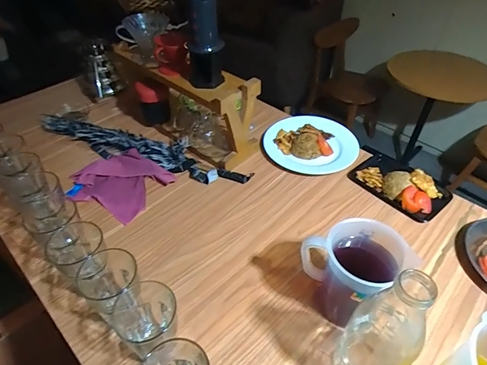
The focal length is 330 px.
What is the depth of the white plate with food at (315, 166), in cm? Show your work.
Edges: (262, 145), (359, 145)
Physical size ≈ 26.6 cm
Size in pixels = 359 − 262 = 97 px
Distance from the camera = focal length × physical size / size in pixels = 330 × 26.6 / 97 = 90.5 cm
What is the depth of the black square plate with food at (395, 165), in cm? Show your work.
Edges: (362, 162), (441, 210)
Physical size ≈ 22.1 cm
Size in pixels = √((441 − 362)² + (210 − 162)²) = 92 px
Distance from the camera = focal length × physical size / size in pixels = 330 × 22.1 / 92 = 79.3 cm
